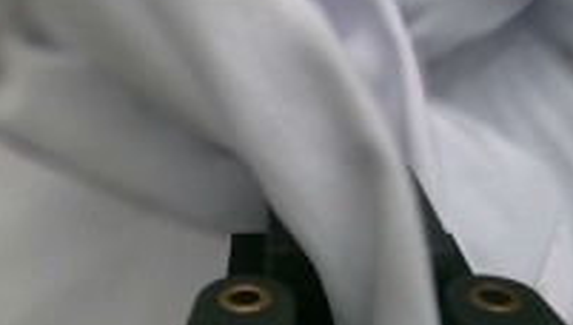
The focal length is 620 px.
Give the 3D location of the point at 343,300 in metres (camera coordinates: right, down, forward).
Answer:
(0.007, 0.018, 0.081)

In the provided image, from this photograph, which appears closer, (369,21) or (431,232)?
(431,232)

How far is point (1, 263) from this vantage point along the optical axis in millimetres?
133

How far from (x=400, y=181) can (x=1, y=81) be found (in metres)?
0.115

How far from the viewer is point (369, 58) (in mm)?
132

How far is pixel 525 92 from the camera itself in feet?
0.595

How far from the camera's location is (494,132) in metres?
0.171

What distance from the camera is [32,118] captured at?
150 mm

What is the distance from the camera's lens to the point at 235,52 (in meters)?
0.089

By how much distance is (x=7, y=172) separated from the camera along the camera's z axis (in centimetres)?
14.8

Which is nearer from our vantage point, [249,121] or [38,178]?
[249,121]

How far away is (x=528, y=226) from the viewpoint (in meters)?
0.148

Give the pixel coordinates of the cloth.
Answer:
[238,38]

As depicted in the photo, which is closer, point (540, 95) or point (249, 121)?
point (249, 121)

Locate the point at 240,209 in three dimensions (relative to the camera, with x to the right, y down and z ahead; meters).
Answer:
(-0.010, 0.010, 0.138)

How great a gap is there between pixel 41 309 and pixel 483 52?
0.136 metres

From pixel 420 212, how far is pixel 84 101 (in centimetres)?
9.0

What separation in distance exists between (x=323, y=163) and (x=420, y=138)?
0.049 metres
